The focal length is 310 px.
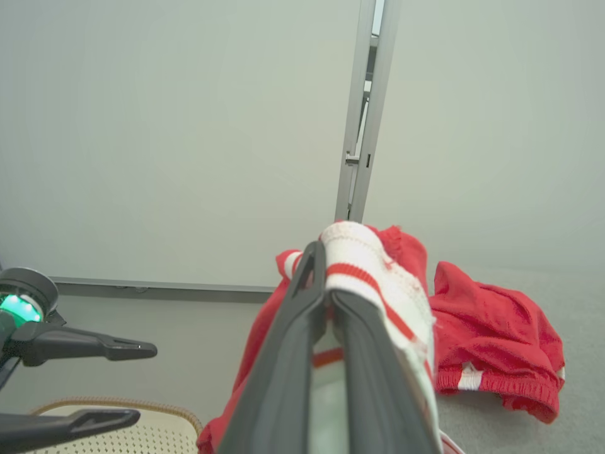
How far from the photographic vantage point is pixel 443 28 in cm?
65.2

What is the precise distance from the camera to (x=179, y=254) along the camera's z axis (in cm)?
90.1

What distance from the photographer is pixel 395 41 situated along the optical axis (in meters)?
0.666

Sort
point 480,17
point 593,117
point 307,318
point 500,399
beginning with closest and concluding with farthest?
1. point 307,318
2. point 500,399
3. point 480,17
4. point 593,117

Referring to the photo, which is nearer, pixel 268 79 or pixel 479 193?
pixel 268 79

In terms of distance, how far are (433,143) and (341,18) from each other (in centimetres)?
35.9

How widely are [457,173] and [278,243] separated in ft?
1.707

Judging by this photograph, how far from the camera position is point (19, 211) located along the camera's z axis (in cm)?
83.8

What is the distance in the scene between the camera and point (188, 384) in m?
0.680

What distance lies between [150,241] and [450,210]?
2.755 feet

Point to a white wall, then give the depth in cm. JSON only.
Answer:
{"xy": [166, 126], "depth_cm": 74.9}

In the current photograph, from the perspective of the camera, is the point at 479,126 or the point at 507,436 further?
the point at 479,126

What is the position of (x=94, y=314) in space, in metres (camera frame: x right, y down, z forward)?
(-0.553, 0.235, 0.841)

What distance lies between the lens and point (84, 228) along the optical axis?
0.864 metres

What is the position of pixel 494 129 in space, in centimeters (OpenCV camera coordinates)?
(47.9, -24.3, 74.5)

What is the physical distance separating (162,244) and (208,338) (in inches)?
11.61

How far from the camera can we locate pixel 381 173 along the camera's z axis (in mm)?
800

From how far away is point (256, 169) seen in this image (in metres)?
0.796
